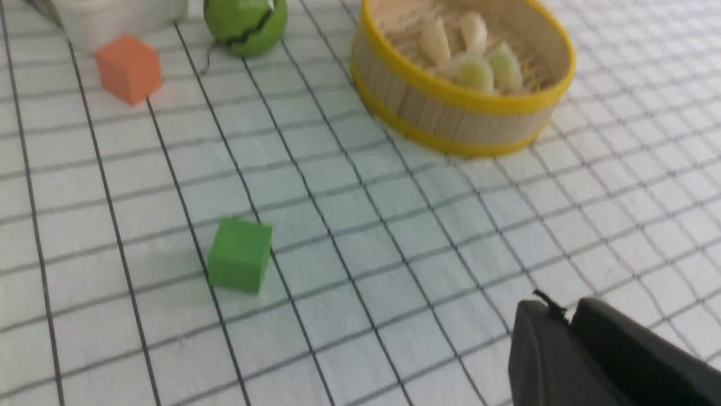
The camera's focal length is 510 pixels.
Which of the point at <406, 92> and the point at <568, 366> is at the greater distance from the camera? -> The point at <406, 92>.
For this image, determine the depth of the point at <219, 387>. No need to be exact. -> About 314 millimetres.
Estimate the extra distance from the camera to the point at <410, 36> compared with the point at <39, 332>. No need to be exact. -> About 237 millimetres.
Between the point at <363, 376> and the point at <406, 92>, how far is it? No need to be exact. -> About 246 millimetres.
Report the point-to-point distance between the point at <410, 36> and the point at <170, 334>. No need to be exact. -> About 386 millimetres.
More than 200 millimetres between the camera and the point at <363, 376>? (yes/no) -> Yes.
